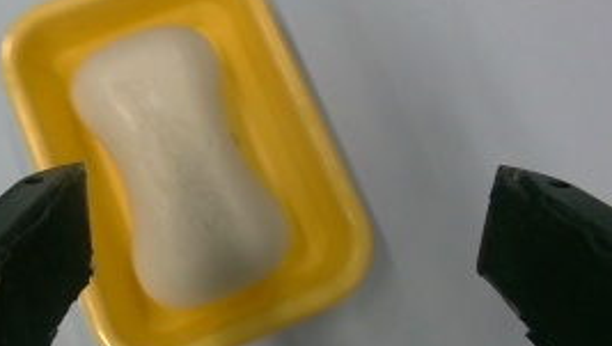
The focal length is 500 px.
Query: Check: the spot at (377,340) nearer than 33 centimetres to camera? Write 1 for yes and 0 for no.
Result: 1
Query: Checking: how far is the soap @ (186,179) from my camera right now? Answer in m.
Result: Roughly 0.150 metres from the viewpoint.
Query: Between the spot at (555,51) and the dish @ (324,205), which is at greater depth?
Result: The spot at (555,51) is farther.
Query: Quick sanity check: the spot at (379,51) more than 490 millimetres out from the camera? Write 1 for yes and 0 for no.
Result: 0
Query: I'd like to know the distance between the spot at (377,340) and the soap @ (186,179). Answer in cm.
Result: The distance is about 9.9 centimetres.
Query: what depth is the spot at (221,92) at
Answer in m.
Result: The spot at (221,92) sits about 0.163 metres away.
